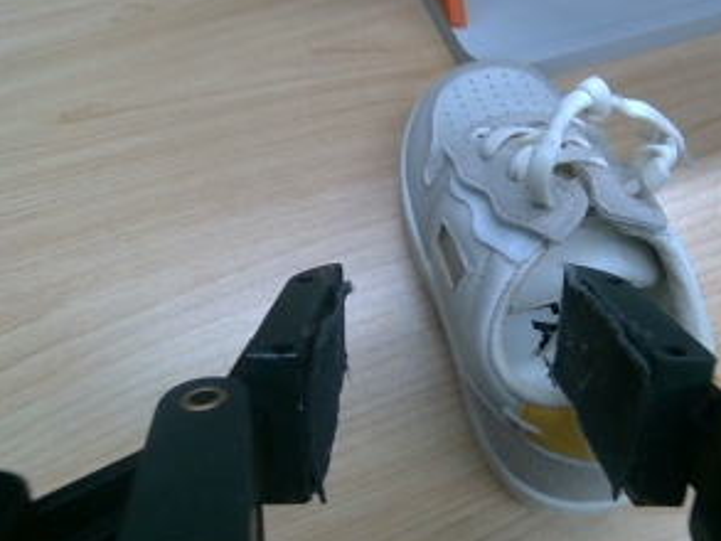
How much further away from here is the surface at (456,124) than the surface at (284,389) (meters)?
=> 0.107 m.
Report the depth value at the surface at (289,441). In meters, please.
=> 0.076 m.
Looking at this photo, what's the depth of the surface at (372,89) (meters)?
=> 0.243 m.
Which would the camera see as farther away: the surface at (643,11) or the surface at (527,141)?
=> The surface at (643,11).
